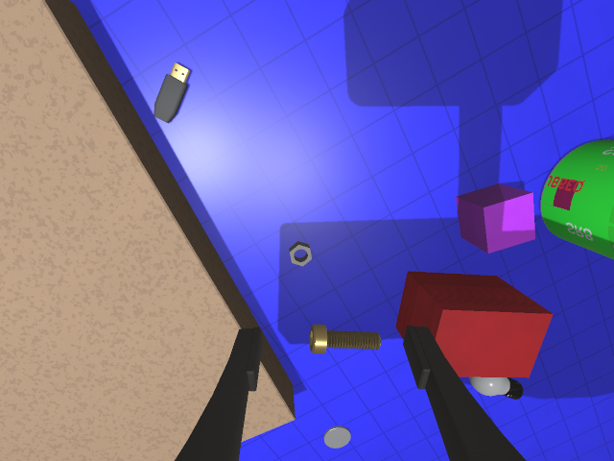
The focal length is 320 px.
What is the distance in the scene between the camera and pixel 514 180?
8.09 inches

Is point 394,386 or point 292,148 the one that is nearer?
point 292,148

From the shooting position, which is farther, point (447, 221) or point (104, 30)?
point (447, 221)

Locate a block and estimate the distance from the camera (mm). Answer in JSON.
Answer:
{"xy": [476, 322], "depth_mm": 178}

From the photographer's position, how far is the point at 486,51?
0.180 meters

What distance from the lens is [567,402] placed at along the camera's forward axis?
0.273 meters

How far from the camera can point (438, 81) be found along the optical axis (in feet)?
0.598

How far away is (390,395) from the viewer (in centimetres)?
25.1

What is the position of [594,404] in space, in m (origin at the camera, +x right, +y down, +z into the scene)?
(0.247, 0.150, 0.277)

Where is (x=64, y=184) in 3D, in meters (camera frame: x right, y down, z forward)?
(-0.113, -0.021, 0.150)

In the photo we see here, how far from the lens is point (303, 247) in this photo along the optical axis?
198mm

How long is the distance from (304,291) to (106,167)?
0.434ft

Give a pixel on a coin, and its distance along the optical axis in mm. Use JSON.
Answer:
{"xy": [337, 437], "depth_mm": 257}

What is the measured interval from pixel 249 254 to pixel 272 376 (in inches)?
3.07

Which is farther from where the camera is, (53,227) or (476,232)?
(476,232)

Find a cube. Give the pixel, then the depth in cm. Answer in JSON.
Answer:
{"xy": [496, 217], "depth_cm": 18.1}

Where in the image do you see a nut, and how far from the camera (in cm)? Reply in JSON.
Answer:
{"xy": [300, 259], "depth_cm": 20.4}

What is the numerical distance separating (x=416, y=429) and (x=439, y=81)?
0.262 m

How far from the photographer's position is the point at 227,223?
196 mm

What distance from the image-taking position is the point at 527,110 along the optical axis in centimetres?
19.3

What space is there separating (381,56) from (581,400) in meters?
0.322

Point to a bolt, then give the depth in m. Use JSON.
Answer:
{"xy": [342, 339], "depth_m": 0.215}

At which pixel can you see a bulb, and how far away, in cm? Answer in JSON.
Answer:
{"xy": [498, 386], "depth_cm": 22.9}
